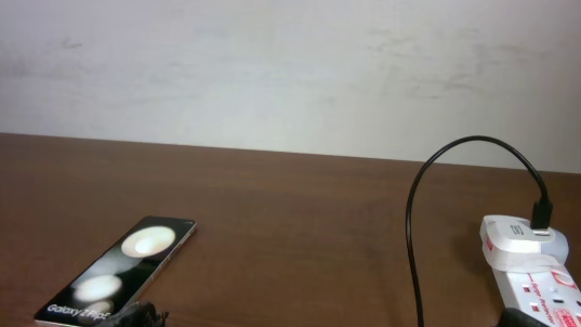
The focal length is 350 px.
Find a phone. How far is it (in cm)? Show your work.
Position in the image: (106, 288)
Opposite edges: (63, 326), (184, 219)
Span in the image = √((184 - 63)² + (326 - 219)²) = 162 px
Physical span ≈ 16.4 cm
Distance = focal length · physical span / span in the image = 350 · 16.4 / 162 = 35.4 cm
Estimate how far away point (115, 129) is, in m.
0.670
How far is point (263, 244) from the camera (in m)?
0.405
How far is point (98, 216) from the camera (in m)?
0.450
